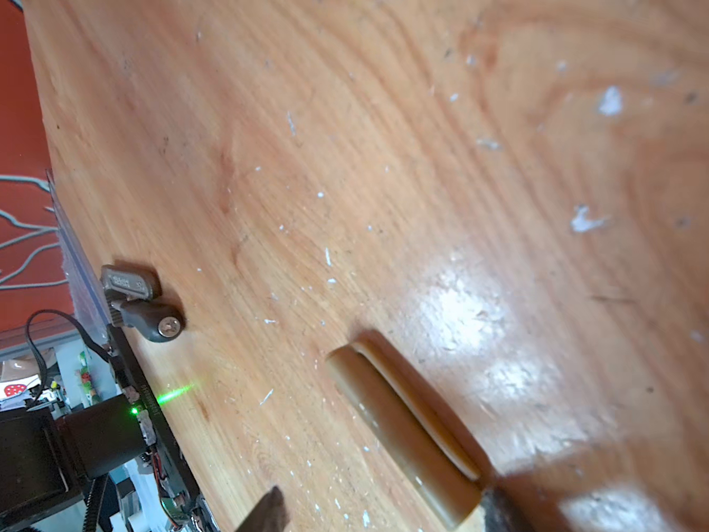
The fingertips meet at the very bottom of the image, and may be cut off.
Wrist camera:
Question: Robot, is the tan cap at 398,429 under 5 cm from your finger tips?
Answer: yep

